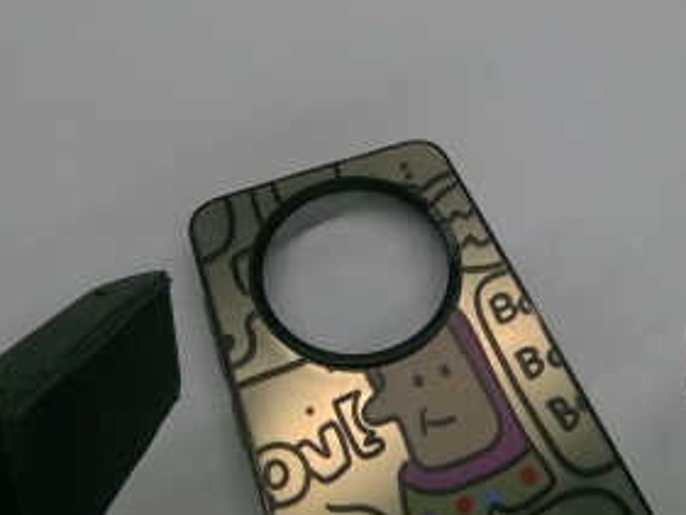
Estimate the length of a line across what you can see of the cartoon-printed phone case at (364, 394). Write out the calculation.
Actual span ≈ 7.8 cm
Opposite edges: (242, 431), (551, 339)
Apparent span = √((551 - 242)² + (431 - 339)²) = 322 px
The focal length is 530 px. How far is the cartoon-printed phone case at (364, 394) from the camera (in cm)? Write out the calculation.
Distance = focal length · actual span / apparent span = 530 · 7.8 / 322 = 12.8 cm
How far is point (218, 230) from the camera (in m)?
0.15
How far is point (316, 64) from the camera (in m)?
0.19
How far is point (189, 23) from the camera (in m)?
0.20
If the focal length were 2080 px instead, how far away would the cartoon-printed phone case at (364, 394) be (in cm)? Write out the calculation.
Distance = focal length · actual span / apparent span = 2080 · 7.8 / 322 = 50.4 cm
